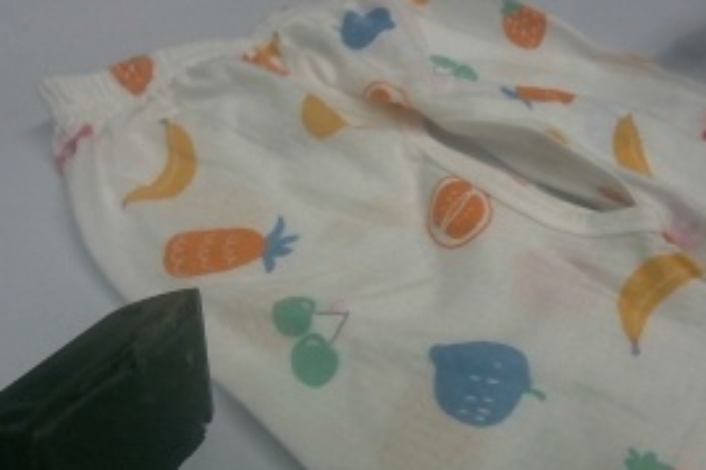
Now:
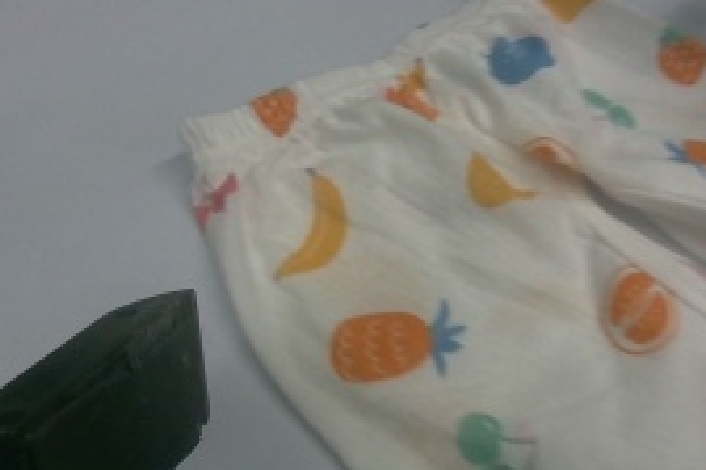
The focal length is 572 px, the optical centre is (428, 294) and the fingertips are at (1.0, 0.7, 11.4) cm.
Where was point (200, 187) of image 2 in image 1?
[60, 139]
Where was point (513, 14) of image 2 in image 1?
out of view
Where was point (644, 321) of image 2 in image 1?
[460, 218]
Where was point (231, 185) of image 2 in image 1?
[85, 132]
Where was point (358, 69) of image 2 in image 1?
[217, 42]
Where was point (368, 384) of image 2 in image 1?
[195, 278]
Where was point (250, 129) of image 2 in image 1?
[109, 90]
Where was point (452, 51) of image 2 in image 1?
[305, 24]
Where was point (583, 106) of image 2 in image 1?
[424, 62]
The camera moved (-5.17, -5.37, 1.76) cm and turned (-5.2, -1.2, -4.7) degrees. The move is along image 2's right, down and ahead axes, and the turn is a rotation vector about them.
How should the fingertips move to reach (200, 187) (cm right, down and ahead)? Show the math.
In image 1: (60, 139)
Lens distortion: small
Without the rotation = (60, 139) rotated by (5.2, 1.2, 4.7) degrees = (82, 54)
Parallax in y = 54 - 187 = -133 px
Pixels from centre = 54 - 294 = -240 px
Depth = (focal length * move down - pixels from centre * move ahead) / parallax = (572 * (-5.37) - (-240) * 1.76) / (-133) = (-3071.64 - (-422.4)) / (-133) = -2649.24 / (-133) = 19.9 cm
Right of the camera = (x - centre x) * depth / focal length = (200 - 428) * 19.9 / 572 = -7.9 cm
Down from the camera = (y - centre y) * depth / focal length = (187 - 294) * 19.9 / 572 = -3.7 cm
Offset = (right, down, depth) - fingertips = (-7.9, -3.7, 19.9) - (1.0, 0.7, 11.4) = (-8.9, -4.4, 8.5) cm
Would closing now pinch that exact spot? no
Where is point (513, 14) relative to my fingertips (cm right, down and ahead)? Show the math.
In image 1: out of view, so can't triangulate
Depth by eye ≈ 25.5 cm
Right of the camera = (x - centre x) * depth / focal length = (513 - 428) * 25.5 / 572 = 3.8 cm
Down from the camera = (y - centre y) * depth / focal length = (14 - 294) * 25.5 / 572 = -12.5 cm
Offset = (right, down, depth) - fingertips = (3.8, -12.5, 25.5) - (1.0, 0.7, 11.4) = (2.8, -13.2, 14.1) cm
Would closing now pinch that exact spot? no
